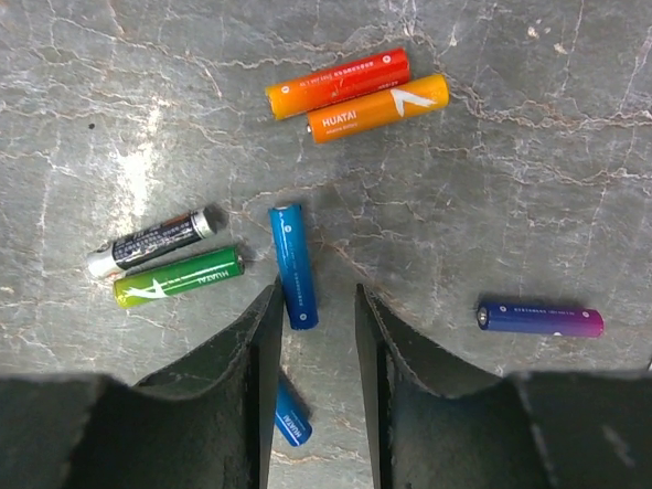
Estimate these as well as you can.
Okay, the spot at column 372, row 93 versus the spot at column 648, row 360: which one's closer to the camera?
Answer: The spot at column 372, row 93.
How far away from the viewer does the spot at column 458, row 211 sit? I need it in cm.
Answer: 15 centimeters.
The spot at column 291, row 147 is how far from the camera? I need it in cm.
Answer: 14 centimeters.
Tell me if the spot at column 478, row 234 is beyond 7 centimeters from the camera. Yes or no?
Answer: Yes.
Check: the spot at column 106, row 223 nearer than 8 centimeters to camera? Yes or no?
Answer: No.
